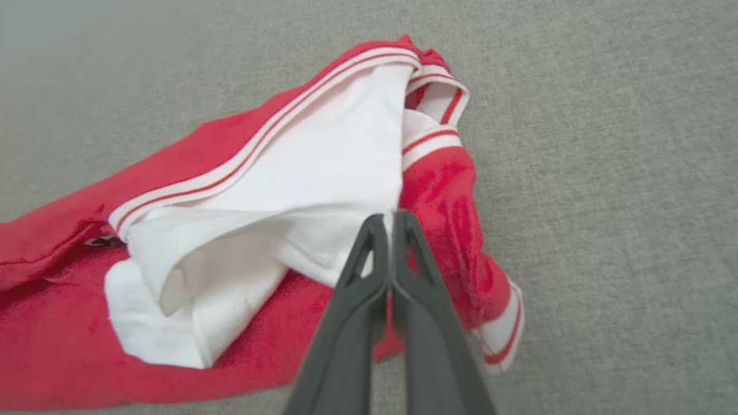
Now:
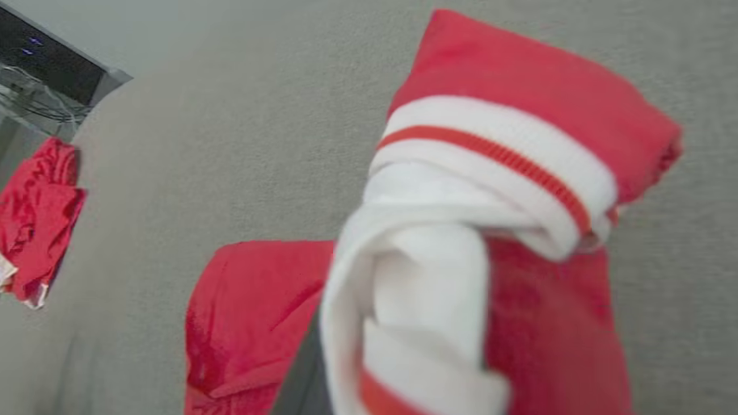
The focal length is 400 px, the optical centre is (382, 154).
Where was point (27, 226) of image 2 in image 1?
out of view
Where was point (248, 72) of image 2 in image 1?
[104, 29]
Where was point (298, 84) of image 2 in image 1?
[155, 25]
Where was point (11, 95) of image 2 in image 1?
out of view
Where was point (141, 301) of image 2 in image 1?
out of view
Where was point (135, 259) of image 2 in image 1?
out of view
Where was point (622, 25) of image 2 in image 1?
out of view
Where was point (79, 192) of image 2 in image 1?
out of view
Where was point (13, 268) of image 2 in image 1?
out of view
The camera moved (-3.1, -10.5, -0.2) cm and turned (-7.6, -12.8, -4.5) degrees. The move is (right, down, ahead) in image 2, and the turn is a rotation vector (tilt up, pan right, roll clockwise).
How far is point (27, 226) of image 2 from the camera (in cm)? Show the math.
In image 1: out of view, so can't triangulate
Depth ≈ 50.9 cm
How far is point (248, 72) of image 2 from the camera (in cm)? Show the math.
In image 1: (104, 29)
Lens distortion: small
Without the rotation = (104, 29) rotated by (7.6, 12.8, 4.5) degrees = (222, -31)
Disparity in y = -31 - 72 = -103 px
Pixels from centre = -31 - 154 = -185 px
Depth = (focal length · move down - pixels from centre · move ahead) / disparity = (400 · (-10.5) - (-185) · (-0.2)) / (-103) = (-4200 - 37) / (-103) = -4237 / (-103) = 41.1 cm
